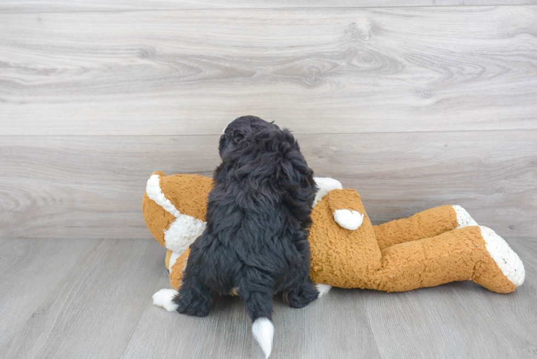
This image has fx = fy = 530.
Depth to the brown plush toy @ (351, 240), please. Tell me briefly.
From the lens, the brown plush toy @ (351, 240) is about 31 in away.
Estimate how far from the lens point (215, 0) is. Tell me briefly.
The depth of point (215, 0) is 35 in.
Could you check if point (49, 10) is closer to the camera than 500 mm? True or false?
False.
